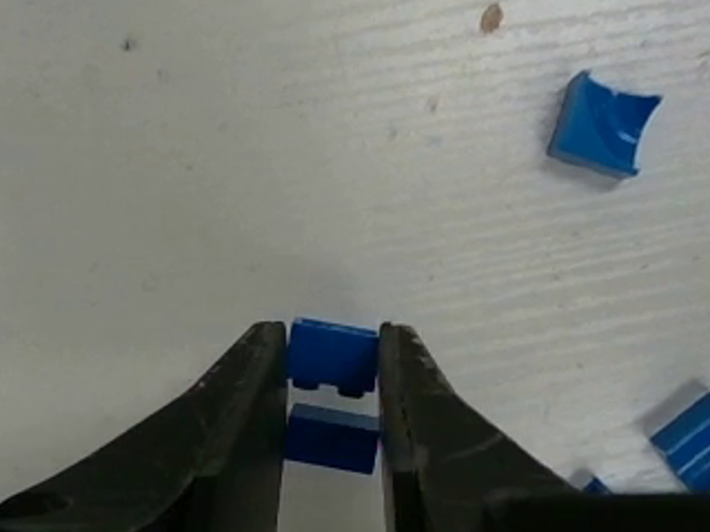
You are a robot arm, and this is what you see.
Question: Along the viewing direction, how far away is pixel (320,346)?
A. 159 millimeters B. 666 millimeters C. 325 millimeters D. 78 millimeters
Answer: A. 159 millimeters

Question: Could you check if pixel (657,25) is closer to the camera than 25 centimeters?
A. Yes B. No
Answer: A. Yes

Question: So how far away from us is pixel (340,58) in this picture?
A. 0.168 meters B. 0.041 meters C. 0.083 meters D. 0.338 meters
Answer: A. 0.168 meters

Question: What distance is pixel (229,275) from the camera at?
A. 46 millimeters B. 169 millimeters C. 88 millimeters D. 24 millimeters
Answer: B. 169 millimeters

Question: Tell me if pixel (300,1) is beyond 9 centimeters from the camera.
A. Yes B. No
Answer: A. Yes

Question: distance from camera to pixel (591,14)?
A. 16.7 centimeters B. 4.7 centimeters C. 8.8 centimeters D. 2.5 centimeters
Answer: A. 16.7 centimeters

